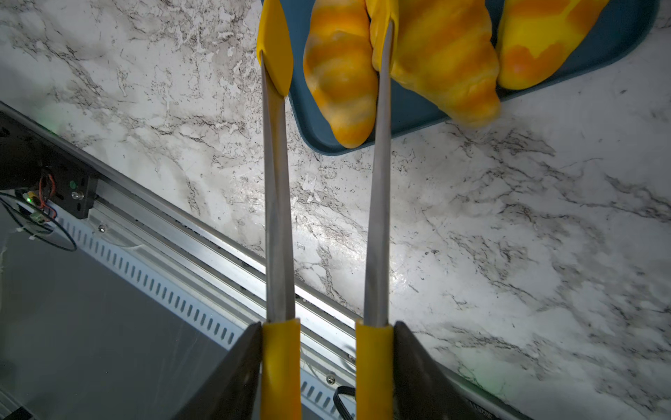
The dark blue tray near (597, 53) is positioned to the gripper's right.
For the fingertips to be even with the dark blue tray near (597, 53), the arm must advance 0.146 m.
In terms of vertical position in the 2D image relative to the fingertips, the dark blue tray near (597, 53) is further up.
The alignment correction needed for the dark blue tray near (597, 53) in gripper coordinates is 0.204 m right and 0.103 m up.
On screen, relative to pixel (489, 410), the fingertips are higher.
